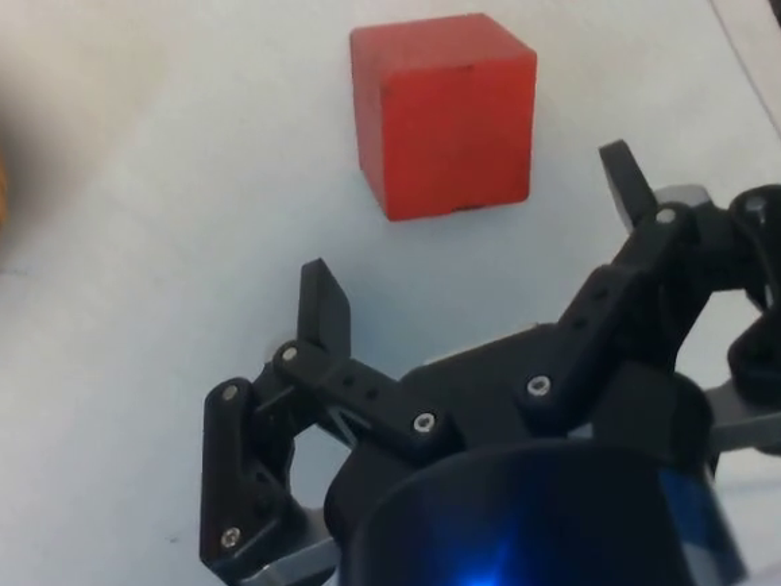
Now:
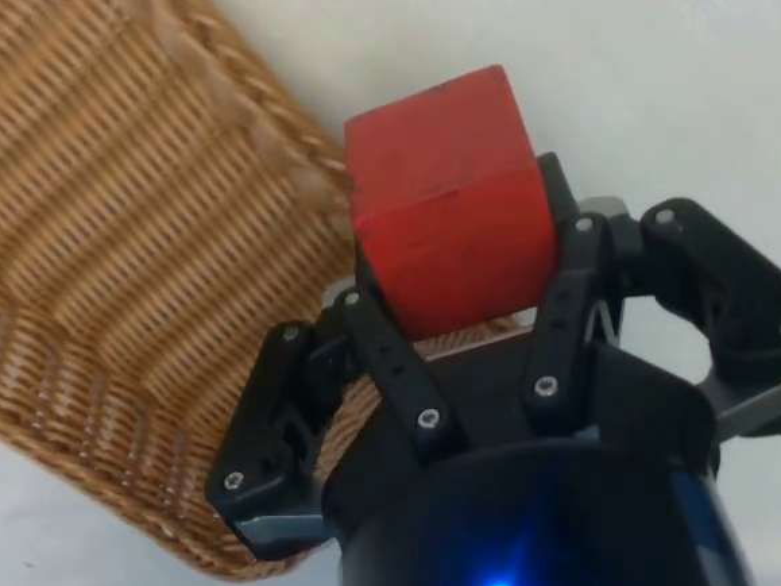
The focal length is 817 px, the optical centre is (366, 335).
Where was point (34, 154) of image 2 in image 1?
out of view
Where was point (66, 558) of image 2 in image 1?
out of view
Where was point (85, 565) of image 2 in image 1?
out of view
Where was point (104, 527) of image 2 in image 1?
out of view
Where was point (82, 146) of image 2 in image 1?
out of view
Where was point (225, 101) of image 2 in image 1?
out of view
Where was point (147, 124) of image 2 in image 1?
out of view
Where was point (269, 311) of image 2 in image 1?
out of view
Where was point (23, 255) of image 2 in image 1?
out of view
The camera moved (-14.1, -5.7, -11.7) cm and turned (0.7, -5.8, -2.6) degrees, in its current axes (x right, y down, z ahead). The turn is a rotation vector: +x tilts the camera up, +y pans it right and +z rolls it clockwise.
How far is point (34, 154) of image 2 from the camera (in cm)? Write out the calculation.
Match in image 1: out of view, so can't triangulate
Depth by eye ≈ 33.5 cm
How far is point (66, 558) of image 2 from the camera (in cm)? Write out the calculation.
Match in image 1: out of view, so can't triangulate
Depth by eye ≈ 47.6 cm
